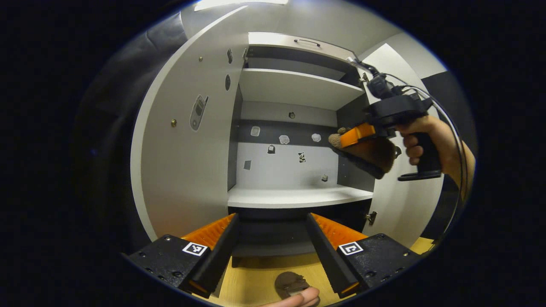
Would you say the surface at 188,70 or the surface at 202,185 is farther from the camera? Reply in plain English. The surface at 202,185 is more distant.
farther from camera: the surface at 294,133 or the surface at 338,198? Reply in plain English. The more distant is the surface at 294,133.
Work out whether the surface at 175,88 or the surface at 344,167 is the more distant one. Reply in plain English. The surface at 344,167 is farther.
Estimate how far from the lens the surface at 248,227 is. No need to be exact. Reply in plain English. Maybe 47 cm.
The surface at 344,167 from the surface at 175,88, distance? No need to be exact. Reply in plain English. About 65 cm apart.
